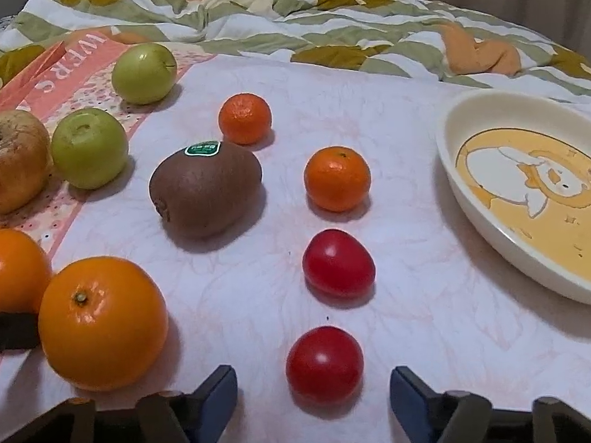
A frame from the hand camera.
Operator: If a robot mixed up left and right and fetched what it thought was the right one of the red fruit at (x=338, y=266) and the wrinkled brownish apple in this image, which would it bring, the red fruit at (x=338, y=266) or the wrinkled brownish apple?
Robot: the wrinkled brownish apple
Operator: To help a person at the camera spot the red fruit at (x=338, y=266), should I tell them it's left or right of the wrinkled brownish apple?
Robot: right
